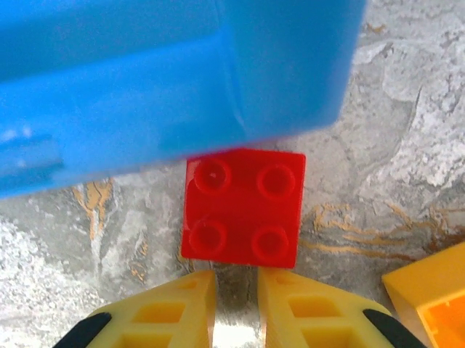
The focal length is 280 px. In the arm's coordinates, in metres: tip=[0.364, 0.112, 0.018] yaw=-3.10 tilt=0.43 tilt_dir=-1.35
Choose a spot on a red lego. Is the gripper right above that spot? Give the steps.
Red lego: at (243, 202)
Spot straight below the gripper: (237, 277)
Error right in the picture ≈ 0.003 m
Error up in the picture ≈ 0.027 m
Picture right, in the arm's axes = (cos(yaw), sin(yaw)) = (cos(-3.10), sin(-3.10)) = (-0.999, -0.042)
Picture up, in the arm's axes = (-sin(yaw), cos(yaw)) = (0.042, -0.999)
Move = error right * picture right + error up * picture up = 0.003 * (-0.999, -0.042) + 0.027 * (0.042, -0.999) = (-0.002, -0.027) m
New position = tip + move = (0.364, 0.112) + (-0.002, -0.027) = (0.362, 0.085) m
Length of the move = sqrt((-0.002)^2 + (-0.027)^2) = 0.027 m
Lined up (within 0.02 m)? 0.027 >= 0.02, so no
